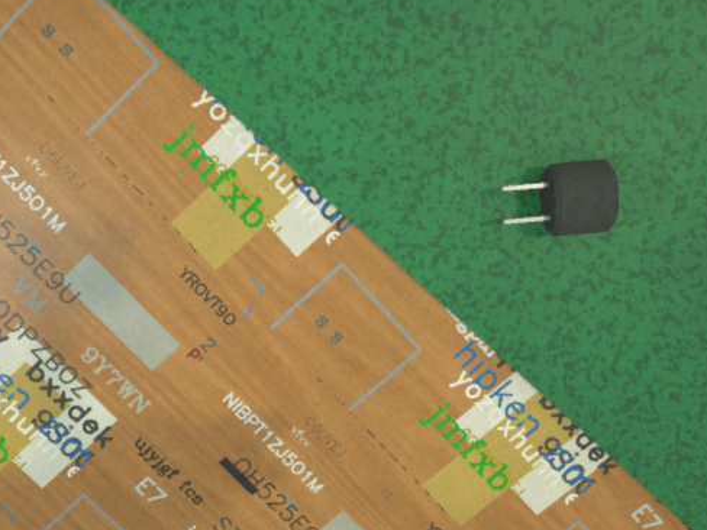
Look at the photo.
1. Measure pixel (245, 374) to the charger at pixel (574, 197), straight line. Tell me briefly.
About 6.1 inches, straight-line.
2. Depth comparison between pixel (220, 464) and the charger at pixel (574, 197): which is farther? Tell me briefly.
Pixel (220, 464) is more distant.
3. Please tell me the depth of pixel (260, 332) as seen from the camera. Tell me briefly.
Estimated at 10.2 inches.
